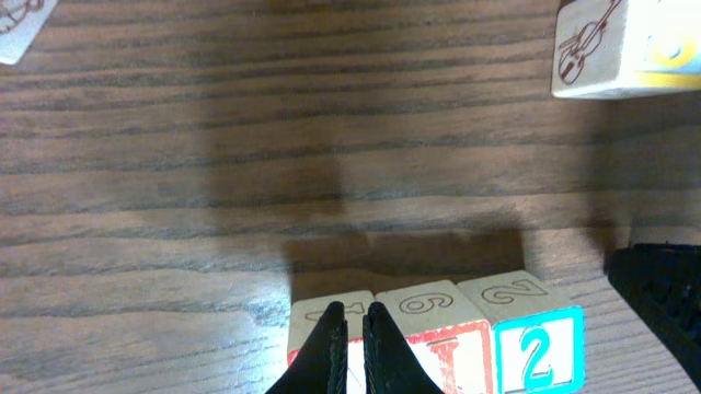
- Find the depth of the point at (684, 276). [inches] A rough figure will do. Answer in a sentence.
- In this image, the depth of the point at (684, 276) is roughly 4 inches.
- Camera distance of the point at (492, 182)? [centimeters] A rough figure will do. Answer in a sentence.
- The point at (492, 182) has a depth from the camera of 13 centimeters.
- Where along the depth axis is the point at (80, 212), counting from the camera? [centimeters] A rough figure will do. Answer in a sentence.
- The point at (80, 212) sits 11 centimeters from the camera.
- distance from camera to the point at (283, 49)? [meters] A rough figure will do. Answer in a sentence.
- The distance between the lens and the point at (283, 49) is 0.11 meters.
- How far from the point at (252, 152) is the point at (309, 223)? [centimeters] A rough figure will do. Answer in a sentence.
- The Euclidean distance from the point at (309, 223) to the point at (252, 152) measures 3 centimeters.
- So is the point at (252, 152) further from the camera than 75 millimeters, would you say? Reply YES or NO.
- YES
